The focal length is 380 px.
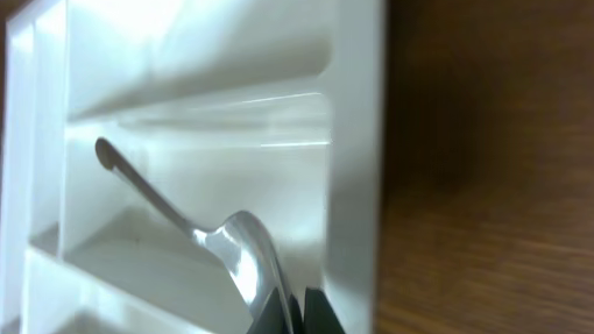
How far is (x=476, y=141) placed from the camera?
14.1 centimetres

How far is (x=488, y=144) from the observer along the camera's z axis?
139 millimetres

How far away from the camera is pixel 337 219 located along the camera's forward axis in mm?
121

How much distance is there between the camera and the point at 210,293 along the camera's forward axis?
205 mm

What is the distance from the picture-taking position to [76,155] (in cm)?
28.4

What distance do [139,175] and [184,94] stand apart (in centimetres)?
8.1

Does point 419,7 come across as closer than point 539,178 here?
No

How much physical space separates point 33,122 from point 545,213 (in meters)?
0.389

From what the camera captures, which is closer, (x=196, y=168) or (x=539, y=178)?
(x=539, y=178)

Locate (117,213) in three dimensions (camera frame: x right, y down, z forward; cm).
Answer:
(-14.4, 3.7, 29.9)

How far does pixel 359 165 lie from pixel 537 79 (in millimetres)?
71

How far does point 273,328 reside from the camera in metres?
0.070

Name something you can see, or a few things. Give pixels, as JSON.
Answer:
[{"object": "spoon", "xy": [241, 251]}]

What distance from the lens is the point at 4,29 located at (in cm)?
60.1

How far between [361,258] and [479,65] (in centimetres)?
8.6

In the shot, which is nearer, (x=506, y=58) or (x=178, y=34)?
(x=506, y=58)

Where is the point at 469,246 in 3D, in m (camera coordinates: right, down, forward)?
(0.065, 0.030, 0.141)

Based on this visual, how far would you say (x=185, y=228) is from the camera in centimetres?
25.4
